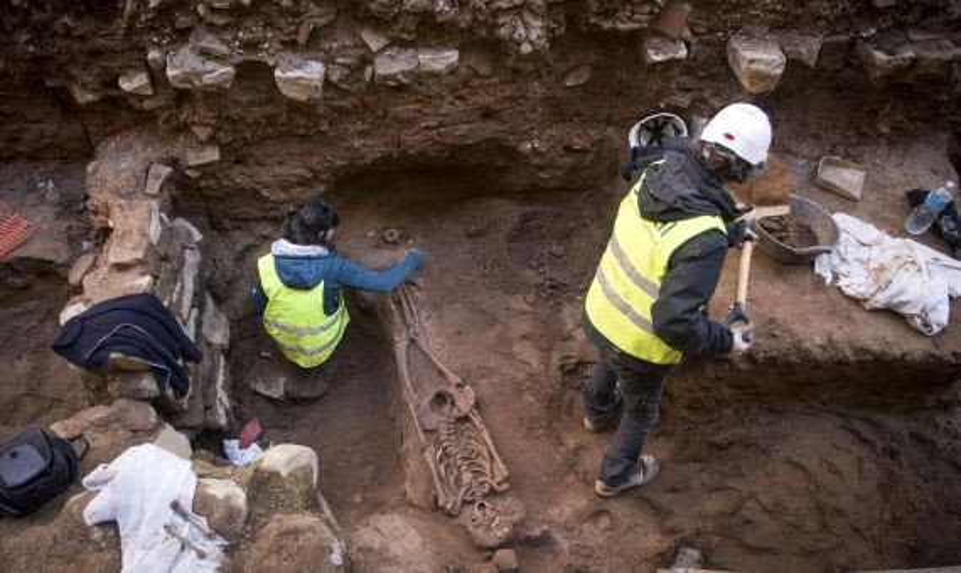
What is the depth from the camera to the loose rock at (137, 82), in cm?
454.7
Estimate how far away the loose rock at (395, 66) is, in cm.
452.0
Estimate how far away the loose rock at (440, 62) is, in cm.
452.3
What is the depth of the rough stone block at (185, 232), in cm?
484.6
